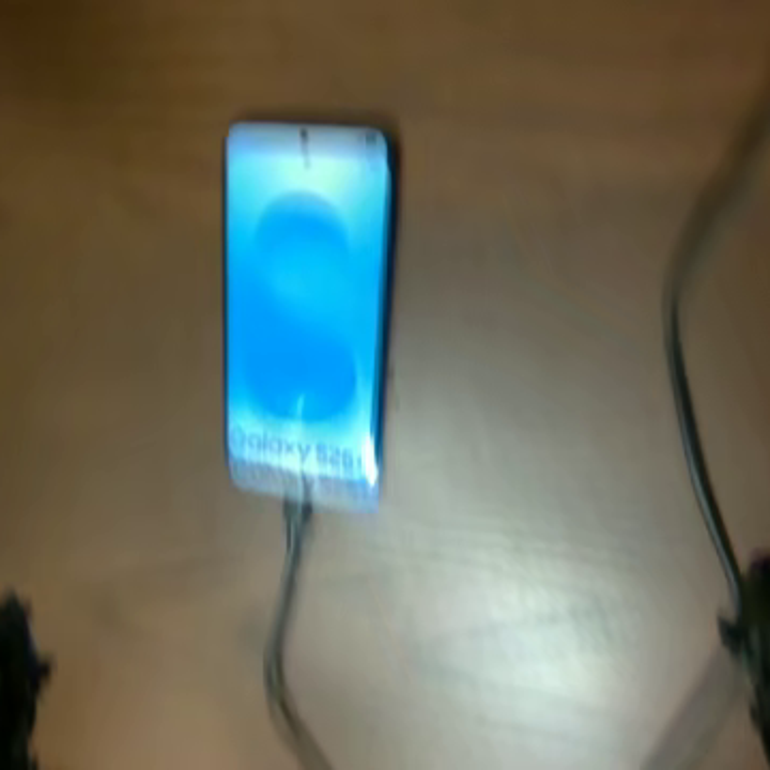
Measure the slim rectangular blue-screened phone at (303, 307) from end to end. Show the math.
Physical size ≈ 16.2 cm
Edge pixels: (296, 496), (311, 124)
Size in the image = √((311 − 296)² + (496 − 124)²) = 372 px
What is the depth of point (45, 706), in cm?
43.1
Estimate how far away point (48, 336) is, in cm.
34.8
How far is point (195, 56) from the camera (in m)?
0.285
